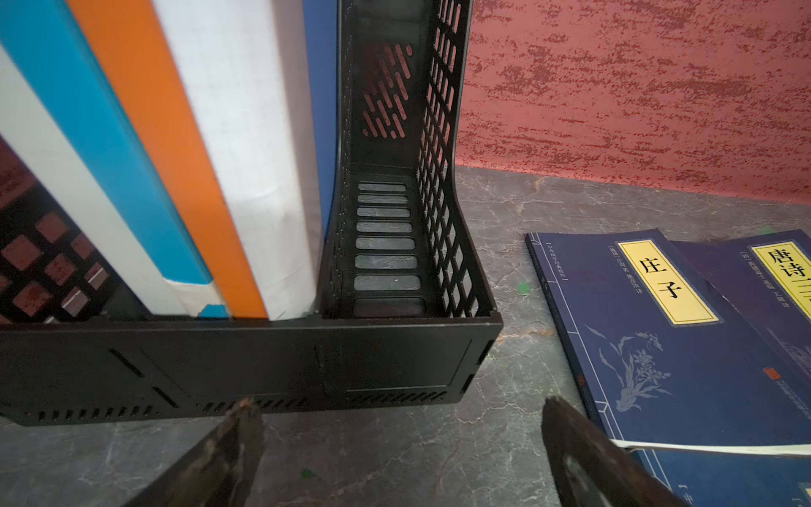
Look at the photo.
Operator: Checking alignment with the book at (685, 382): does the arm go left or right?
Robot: Right
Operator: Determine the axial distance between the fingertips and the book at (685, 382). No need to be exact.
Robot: 3 inches
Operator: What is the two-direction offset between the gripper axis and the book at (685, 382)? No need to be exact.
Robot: Right by 8 inches, down by 3 inches
